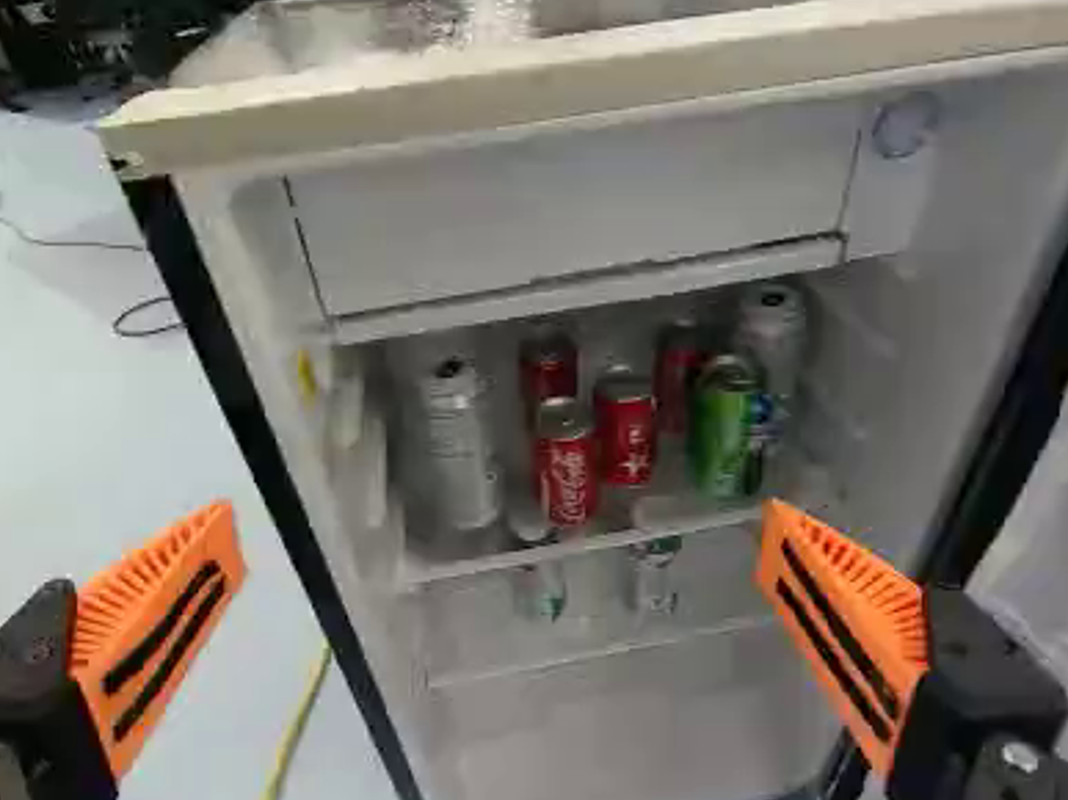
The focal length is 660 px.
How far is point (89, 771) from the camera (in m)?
0.12
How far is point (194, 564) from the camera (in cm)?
15.6
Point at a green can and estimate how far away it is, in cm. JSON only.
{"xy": [729, 390], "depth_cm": 52.4}
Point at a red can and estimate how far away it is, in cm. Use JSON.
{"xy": [564, 420], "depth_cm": 54.2}
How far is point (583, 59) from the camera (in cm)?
25.5
